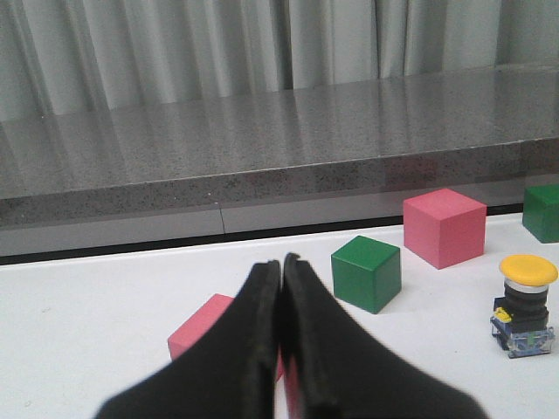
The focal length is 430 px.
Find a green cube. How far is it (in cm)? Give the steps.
Position in the image: (365, 264)
Edges: (331, 262), (401, 285)
Apparent span = sqrt((401 - 331)^2 + (285 - 262)^2) = 74 px
True span ≈ 7.4 cm
Depth = focal length * true span / apparent span = 430 * 7.4 / 74 = 43.0 cm
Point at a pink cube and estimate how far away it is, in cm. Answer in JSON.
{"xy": [443, 220], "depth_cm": 44.2}
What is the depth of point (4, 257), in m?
0.590
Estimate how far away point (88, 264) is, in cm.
56.9
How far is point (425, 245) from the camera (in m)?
0.472
